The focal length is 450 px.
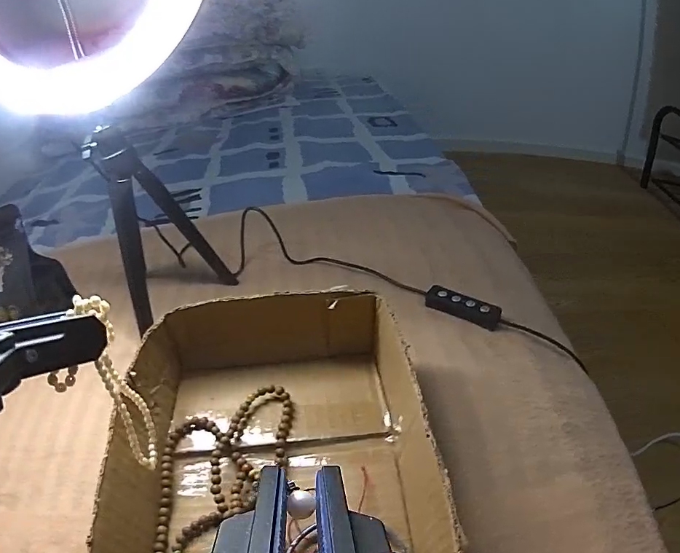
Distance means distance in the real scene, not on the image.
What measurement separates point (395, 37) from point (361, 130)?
783 millimetres

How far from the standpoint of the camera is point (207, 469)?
0.263m

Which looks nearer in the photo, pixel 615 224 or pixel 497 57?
pixel 615 224

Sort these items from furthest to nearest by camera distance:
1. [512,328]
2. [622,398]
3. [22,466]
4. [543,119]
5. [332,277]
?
[543,119] → [622,398] → [332,277] → [512,328] → [22,466]

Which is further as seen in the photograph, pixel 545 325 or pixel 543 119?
pixel 543 119

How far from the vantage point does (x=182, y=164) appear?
80.4cm

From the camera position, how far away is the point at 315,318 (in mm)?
326

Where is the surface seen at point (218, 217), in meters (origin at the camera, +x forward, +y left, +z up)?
(0.571, 0.156, 0.080)

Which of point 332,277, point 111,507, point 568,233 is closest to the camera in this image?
point 111,507

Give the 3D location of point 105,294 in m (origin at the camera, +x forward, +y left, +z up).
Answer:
(0.449, 0.259, -0.012)

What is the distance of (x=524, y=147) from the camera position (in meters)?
1.692

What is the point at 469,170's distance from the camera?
1.540 meters

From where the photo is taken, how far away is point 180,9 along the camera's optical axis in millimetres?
254

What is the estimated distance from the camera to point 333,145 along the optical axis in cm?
82.5

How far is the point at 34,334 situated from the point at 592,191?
5.575 ft

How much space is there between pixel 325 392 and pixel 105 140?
274 mm

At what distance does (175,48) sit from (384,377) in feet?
0.918

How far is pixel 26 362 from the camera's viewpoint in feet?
0.391

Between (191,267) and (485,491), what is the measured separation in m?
0.375

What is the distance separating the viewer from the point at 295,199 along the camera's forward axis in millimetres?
619

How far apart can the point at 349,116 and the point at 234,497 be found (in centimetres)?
91.2

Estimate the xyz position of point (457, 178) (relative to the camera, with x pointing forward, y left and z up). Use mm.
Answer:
(669, -181, 156)

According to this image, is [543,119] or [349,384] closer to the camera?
[349,384]
